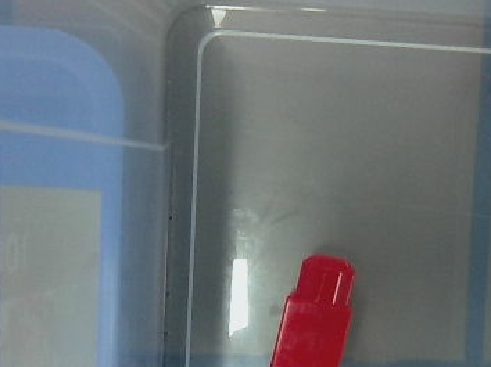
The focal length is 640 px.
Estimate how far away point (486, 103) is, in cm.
31.5
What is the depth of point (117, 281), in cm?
28.5
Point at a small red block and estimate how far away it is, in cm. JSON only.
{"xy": [316, 316], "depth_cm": 29.4}
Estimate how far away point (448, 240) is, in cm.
32.4
